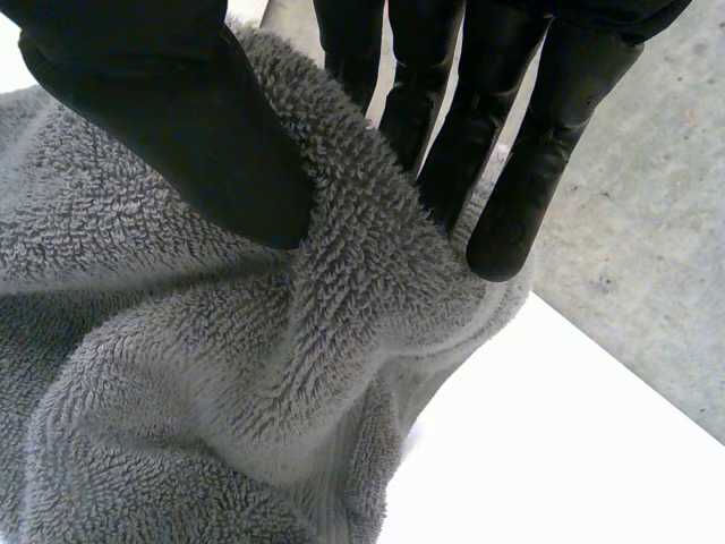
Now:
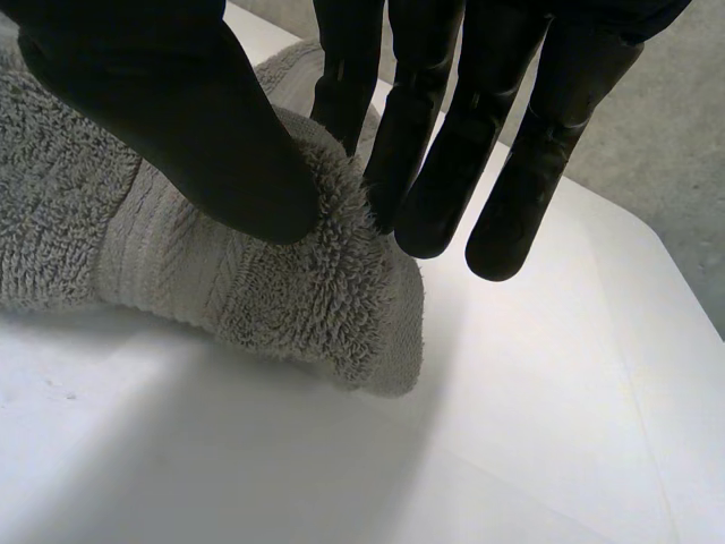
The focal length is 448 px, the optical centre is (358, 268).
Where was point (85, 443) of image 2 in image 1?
out of view
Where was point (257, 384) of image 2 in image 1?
out of view
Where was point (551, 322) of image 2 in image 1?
out of view
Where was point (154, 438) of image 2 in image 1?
out of view
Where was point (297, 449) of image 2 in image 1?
out of view
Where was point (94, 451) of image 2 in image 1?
out of view
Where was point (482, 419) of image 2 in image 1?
out of view
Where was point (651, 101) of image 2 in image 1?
out of view
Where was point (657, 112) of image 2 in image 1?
out of view
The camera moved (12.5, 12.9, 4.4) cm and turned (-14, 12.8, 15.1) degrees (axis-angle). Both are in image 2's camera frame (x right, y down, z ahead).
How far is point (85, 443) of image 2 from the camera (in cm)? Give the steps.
In image 1: out of view, so can't triangulate
Estimated depth ≈ 12.4 cm
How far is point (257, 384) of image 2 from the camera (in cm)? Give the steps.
In image 1: out of view, so can't triangulate
Estimated depth ≈ 15.9 cm
